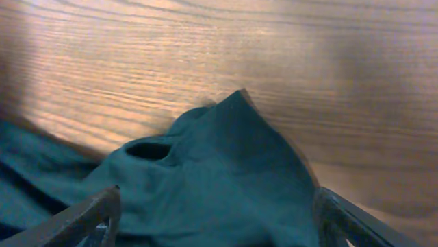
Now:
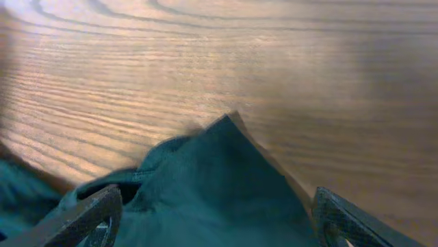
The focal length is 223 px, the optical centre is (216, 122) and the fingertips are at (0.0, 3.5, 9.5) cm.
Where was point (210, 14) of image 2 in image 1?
[219, 7]
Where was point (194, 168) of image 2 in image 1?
[215, 132]
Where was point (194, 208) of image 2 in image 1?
[216, 161]
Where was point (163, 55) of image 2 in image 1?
[178, 41]
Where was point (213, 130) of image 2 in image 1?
[226, 103]
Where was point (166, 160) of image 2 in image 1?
[191, 126]
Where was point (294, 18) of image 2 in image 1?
[292, 15]
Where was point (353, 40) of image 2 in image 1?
[338, 34]
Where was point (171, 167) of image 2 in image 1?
[195, 131]
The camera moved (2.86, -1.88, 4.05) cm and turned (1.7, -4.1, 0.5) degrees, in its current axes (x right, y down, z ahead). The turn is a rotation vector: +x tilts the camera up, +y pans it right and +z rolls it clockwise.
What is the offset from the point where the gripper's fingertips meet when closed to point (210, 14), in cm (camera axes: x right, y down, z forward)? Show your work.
Match in image 1: (219, 7)
Lens distortion: small
With the camera's turn undone = (219, 7) rotated by (-1.7, 4.1, -0.5) degrees = (234, 15)
Disparity in x = 234 - 210 = 24 px
Pixels from centre = 234 - 216 = 18 px
Depth = (focal length * move right - pixels from centre * move ahead) / disparity = (223 * 2.86 - 18 * 4.05) / 24 = (637.78 - 72.9) / 24 = 564.88 / 24 = 23.5 cm
Right of the camera = (x - centre x) * depth / focal length = (210 - 216) * 23.5 / 223 = -0.6 cm
Down from the camera = (y - centre y) * depth / focal length = (14 - 122) * 23.5 / 223 = -11.4 cm
From the fingertips = (right, down, depth) - fingertips = (-0.6, -11.4, 23.5) - (0.0, 3.5, 9.5) = (-0.6, -14.9, 14.0) cm
Is that point where the fingertips would close? no
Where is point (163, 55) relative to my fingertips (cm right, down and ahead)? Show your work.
Match in image 1: (178, 41)
Lens distortion: small
With the camera's turn undone = (178, 41) rotated by (-1.7, 4.1, -0.5) degrees = (194, 49)
Disparity in x = 194 - 163 = 31 px
Pixels from centre = 194 - 216 = -22 px
Depth = (focal length * move right - pixels from centre * move ahead) / disparity = (223 * 2.86 - (-22) * 4.05) / 31 = (637.78 - (-89.1)) / 31 = 726.88 / 31 = 23.4 cm
Right of the camera = (x - centre x) * depth / focal length = (163 - 216) * 23.4 / 223 = -5.6 cm
Down from the camera = (y - centre y) * depth / focal length = (55 - 122) * 23.4 / 223 = -7.0 cm
From the fingertips = (right, down, depth) - fingertips = (-5.6, -7.0, 23.4) - (0.0, 3.5, 9.5) = (-5.6, -10.5, 13.9) cm
Is that point where the fingertips would close? no
